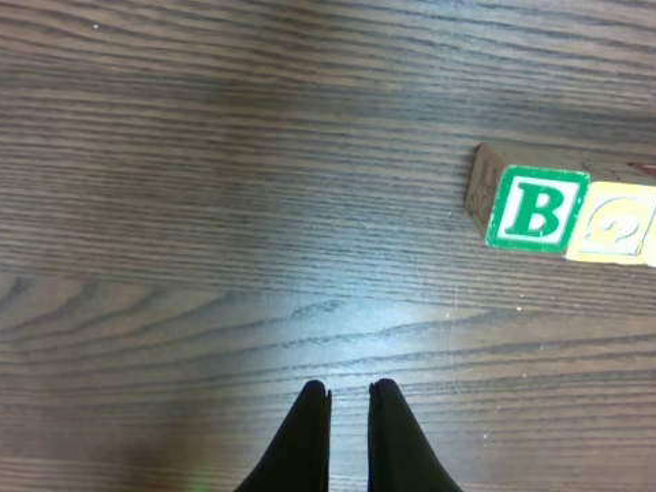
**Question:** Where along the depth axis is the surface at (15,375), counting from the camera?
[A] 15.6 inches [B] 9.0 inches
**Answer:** B

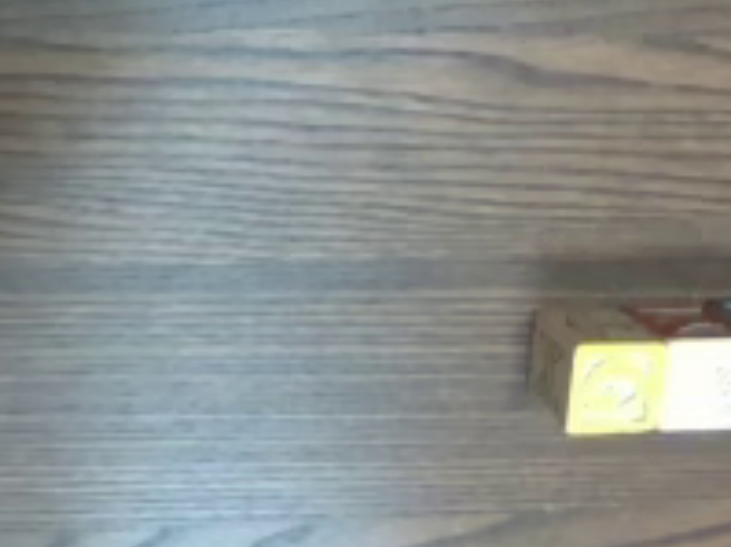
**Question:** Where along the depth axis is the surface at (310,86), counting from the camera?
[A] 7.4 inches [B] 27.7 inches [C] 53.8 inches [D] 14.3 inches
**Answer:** D

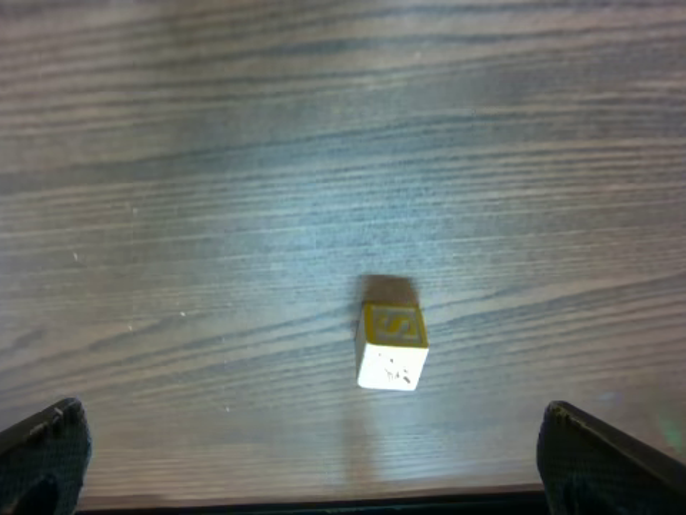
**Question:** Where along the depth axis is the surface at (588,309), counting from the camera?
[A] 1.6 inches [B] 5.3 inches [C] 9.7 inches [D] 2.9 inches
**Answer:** C

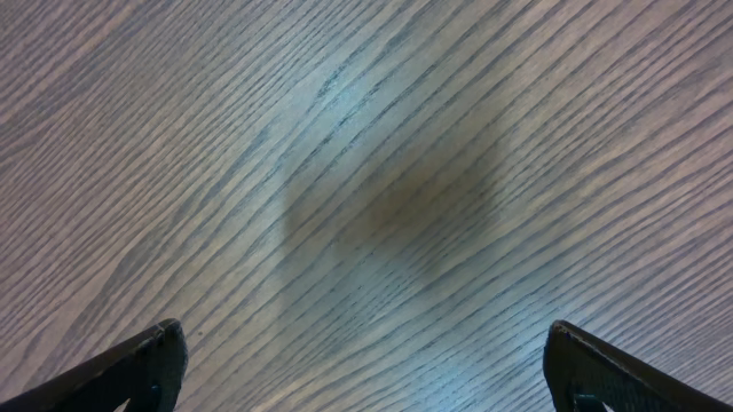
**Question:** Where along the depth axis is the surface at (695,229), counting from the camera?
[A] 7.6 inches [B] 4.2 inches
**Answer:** A

